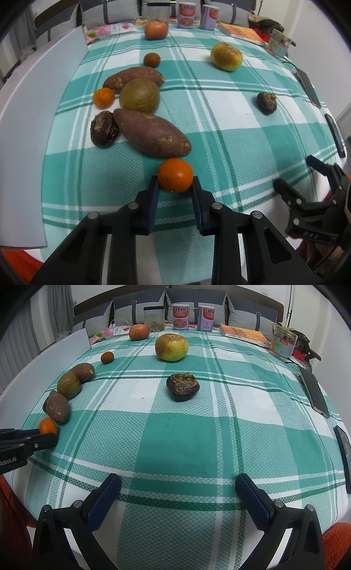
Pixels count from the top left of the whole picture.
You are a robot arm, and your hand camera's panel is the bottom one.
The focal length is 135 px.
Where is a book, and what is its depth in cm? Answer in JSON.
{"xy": [243, 333], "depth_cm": 38.4}
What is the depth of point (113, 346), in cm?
32.1
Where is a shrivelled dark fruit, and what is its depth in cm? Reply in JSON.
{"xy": [182, 386], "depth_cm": 15.2}
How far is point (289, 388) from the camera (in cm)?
20.1
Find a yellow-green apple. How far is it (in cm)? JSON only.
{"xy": [172, 347], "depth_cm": 19.8}
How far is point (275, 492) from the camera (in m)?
0.097
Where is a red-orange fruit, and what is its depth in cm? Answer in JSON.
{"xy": [138, 332], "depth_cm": 31.1}
